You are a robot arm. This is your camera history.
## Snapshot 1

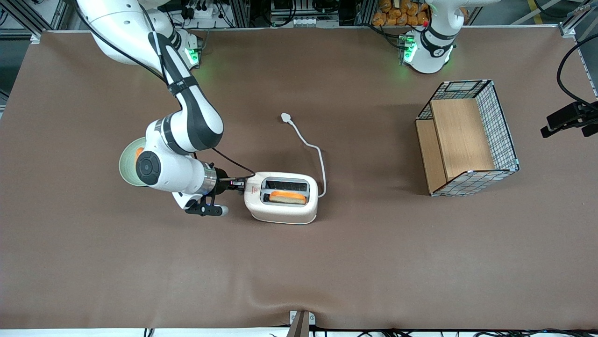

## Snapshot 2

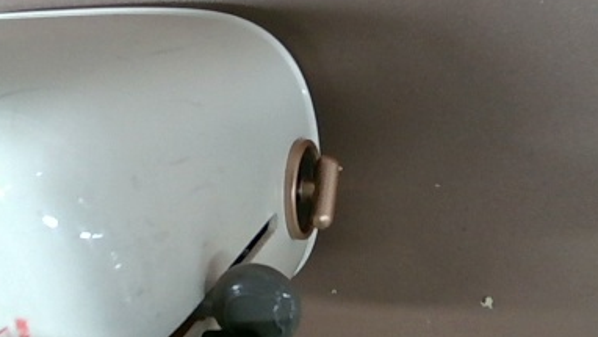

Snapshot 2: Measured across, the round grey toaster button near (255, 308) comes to 23 millimetres.
